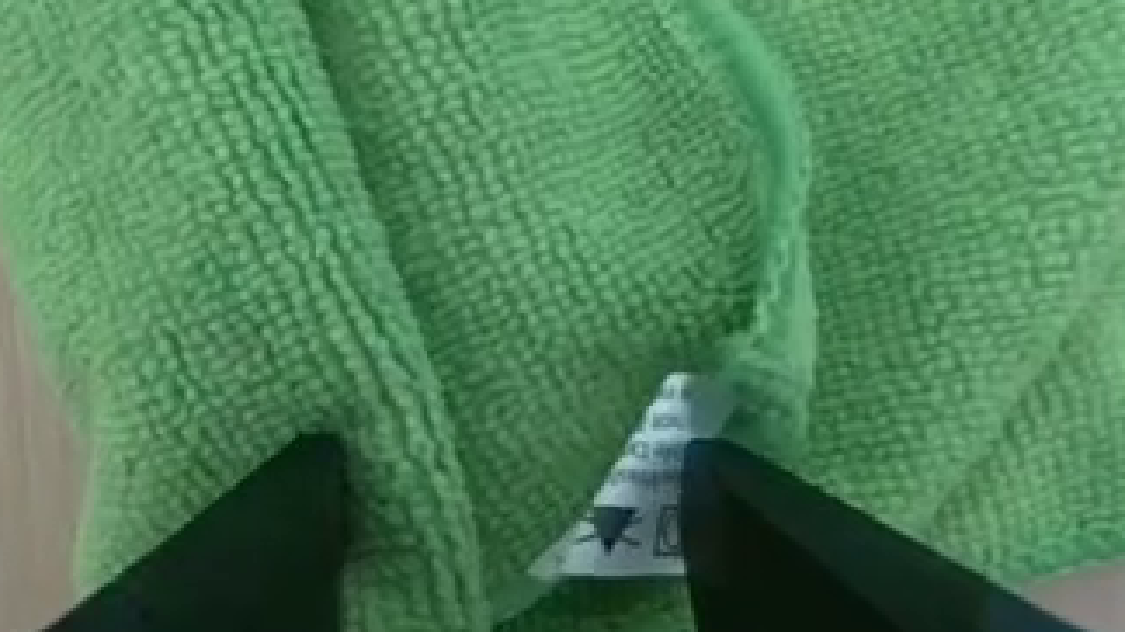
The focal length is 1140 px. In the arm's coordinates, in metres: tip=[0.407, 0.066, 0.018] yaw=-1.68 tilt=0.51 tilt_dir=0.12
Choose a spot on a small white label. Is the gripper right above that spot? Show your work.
Small white label: at (644, 480)
Going straight down, the gripper lands at: (535, 505)
Offset right in the image: about 0.010 m
Offset up in the image: about 0.002 m
Image right, in the arm's axes = (cos(yaw), sin(yaw)) = (cos(-1.68), sin(-1.68)) = (-0.109, -0.994)
Image up, in the arm's axes = (-sin(yaw), cos(yaw)) = (0.994, -0.109)
Move = offset right * image right + offset up * image up = 0.010 * (-0.109, -0.994) + 0.002 * (0.994, -0.109) = (0.001, -0.010) m
Target = tip + move = (0.407, 0.066) + (0.001, -0.010) = (0.408, 0.056) m
Length of the move = sqrt(0.001^2 + (-0.010)^2) = 0.010 m
Lined up (within 0.02 m)? 0.010 < 0.02, so yes
